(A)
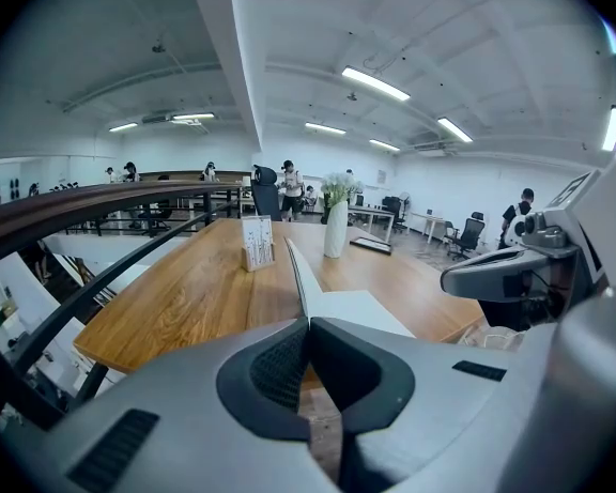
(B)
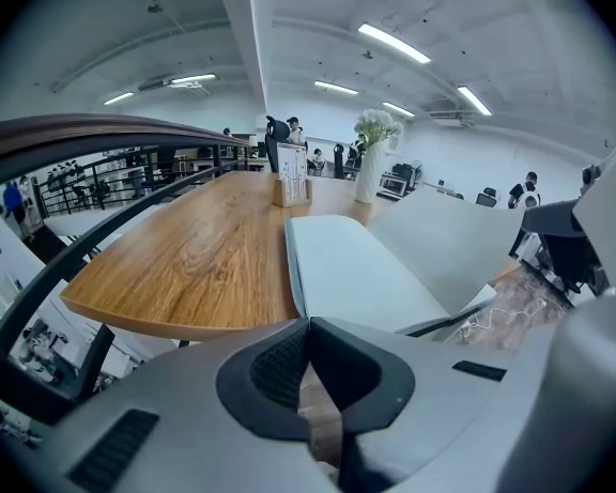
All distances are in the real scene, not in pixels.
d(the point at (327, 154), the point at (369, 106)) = 2.30 m.
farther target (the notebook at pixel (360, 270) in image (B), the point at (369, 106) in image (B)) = The point at (369, 106) in image (B).
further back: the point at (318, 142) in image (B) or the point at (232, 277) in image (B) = The point at (318, 142) in image (B).
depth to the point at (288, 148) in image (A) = 4.91 m.
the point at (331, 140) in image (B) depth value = 4.74 m.
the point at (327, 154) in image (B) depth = 5.05 m.
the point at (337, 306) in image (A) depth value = 0.31 m.
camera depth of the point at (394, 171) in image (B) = 5.19 m.
